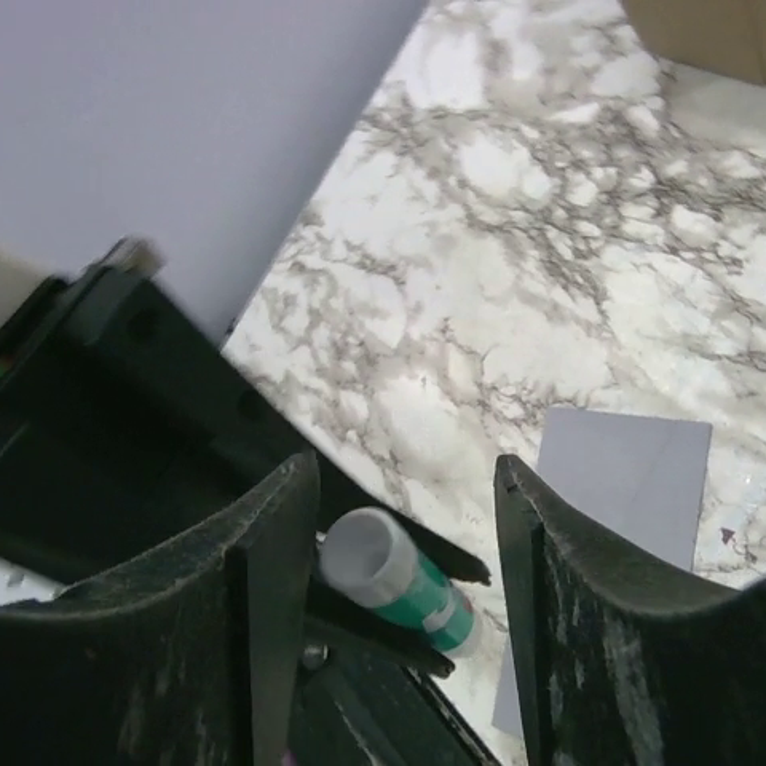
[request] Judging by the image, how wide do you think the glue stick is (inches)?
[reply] Roughly 0.7 inches
